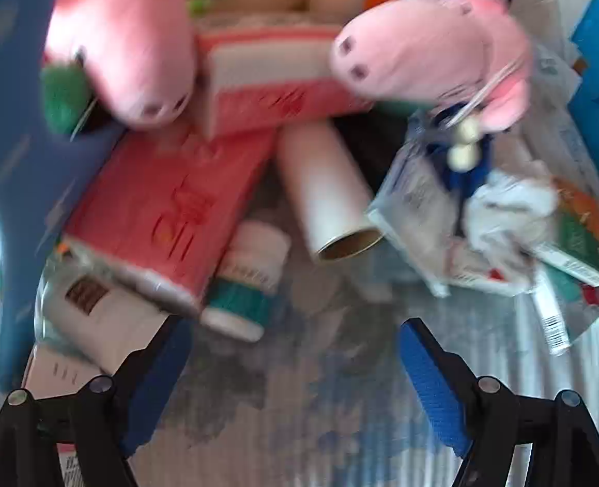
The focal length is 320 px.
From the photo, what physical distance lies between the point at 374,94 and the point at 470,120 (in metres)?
0.053

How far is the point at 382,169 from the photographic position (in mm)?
199

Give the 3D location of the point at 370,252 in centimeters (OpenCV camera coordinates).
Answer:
(4.6, 0.6, 20.3)

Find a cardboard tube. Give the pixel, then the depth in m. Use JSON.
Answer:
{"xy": [329, 196], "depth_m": 0.172}

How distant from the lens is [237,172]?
158mm

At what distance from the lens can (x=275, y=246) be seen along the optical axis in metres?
0.175

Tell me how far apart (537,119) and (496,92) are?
0.269 m

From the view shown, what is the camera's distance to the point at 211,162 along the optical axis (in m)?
0.155

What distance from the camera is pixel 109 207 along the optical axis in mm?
138

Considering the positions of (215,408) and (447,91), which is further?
(215,408)

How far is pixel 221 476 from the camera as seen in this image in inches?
5.56

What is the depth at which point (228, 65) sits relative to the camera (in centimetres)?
12.4

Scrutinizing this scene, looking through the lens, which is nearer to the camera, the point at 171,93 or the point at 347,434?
the point at 171,93

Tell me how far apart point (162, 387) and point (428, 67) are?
0.161 meters

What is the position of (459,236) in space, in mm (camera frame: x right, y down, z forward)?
(102, -4, 186)

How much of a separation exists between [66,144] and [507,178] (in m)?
0.217

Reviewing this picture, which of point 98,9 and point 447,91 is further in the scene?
point 447,91

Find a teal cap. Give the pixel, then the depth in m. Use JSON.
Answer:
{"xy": [247, 284], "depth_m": 0.162}

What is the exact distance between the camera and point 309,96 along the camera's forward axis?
156 millimetres
